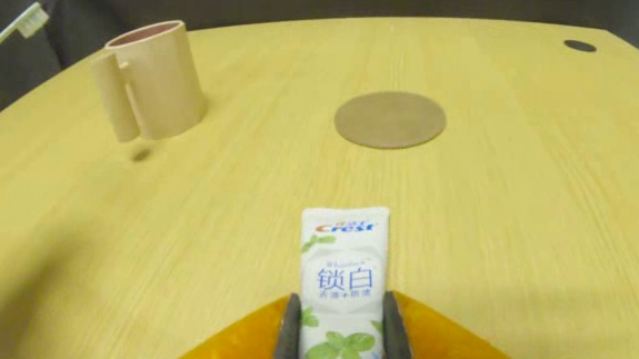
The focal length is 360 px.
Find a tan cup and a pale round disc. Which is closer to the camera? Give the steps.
Tan cup: pixel (146, 71), depth ≈ 26.7 cm
Pale round disc: pixel (392, 119), depth ≈ 30.8 cm
Comparison: 26.7 < 30.8
Closer to the camera: tan cup
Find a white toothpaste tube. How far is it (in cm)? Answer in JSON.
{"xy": [342, 232], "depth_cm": 15.6}
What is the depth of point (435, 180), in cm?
23.6
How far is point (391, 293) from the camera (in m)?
0.136
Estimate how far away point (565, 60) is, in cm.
41.0
